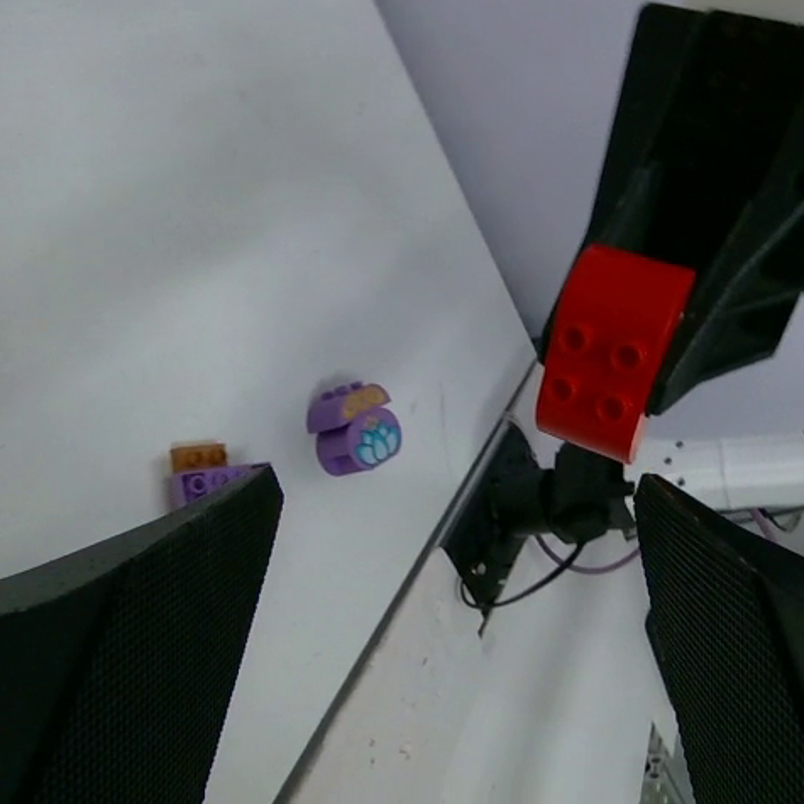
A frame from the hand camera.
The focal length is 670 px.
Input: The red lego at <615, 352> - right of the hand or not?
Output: yes
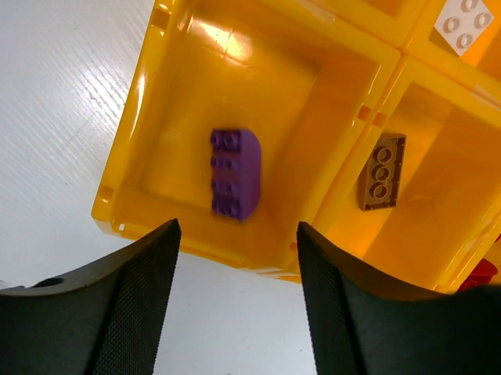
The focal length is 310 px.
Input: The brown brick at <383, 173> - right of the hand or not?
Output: yes
